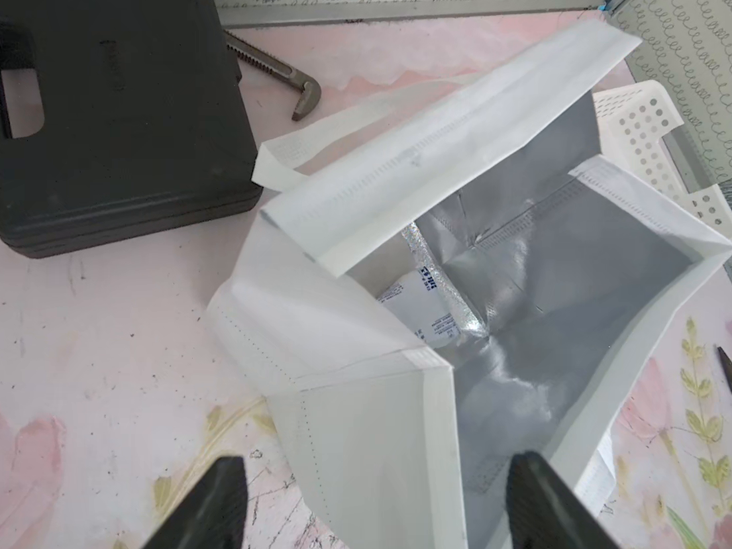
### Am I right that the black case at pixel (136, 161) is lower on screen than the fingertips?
no

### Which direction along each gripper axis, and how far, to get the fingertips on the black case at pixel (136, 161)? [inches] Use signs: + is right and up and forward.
(-7.2, -0.9, 10.3)

